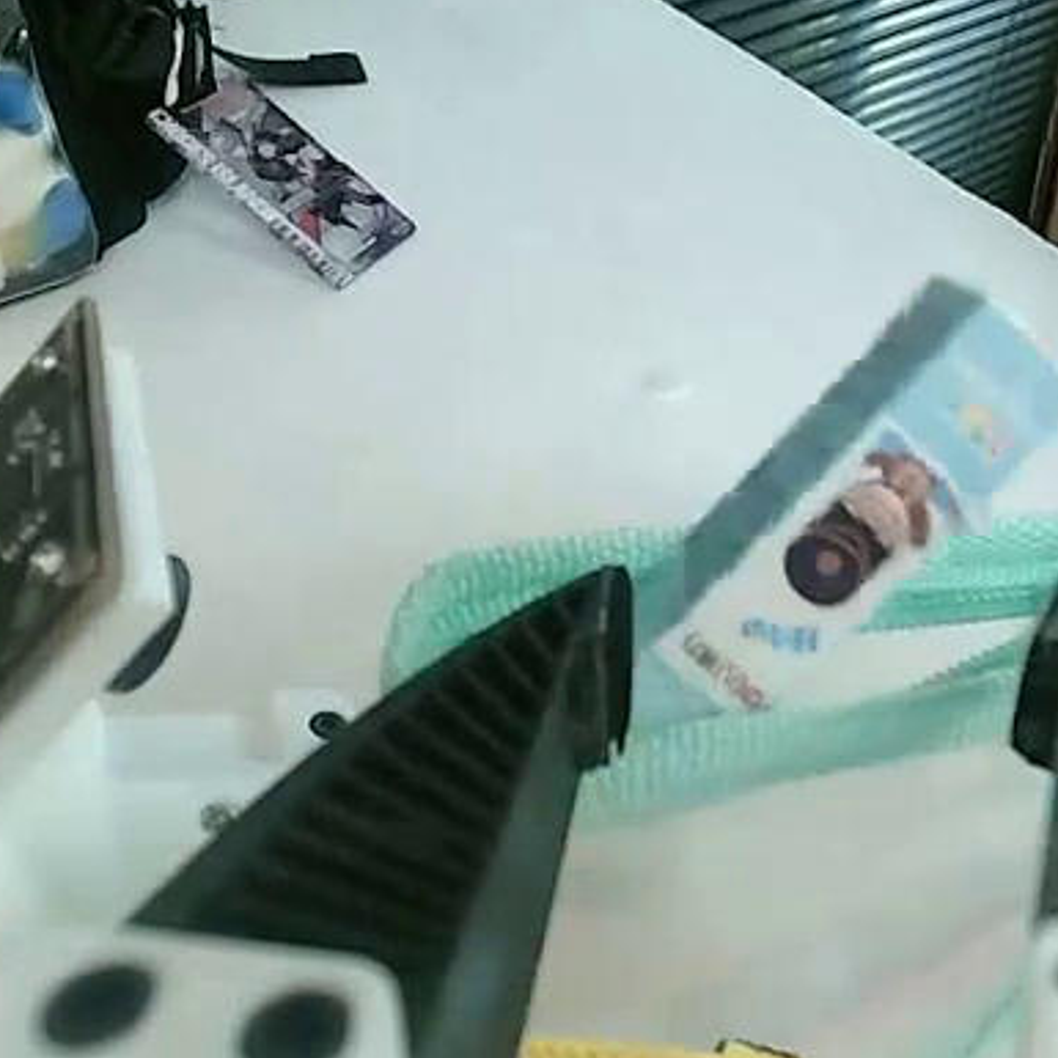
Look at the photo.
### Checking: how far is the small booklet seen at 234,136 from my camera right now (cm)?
50.2 cm

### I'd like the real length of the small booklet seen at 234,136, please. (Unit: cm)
9.6 cm

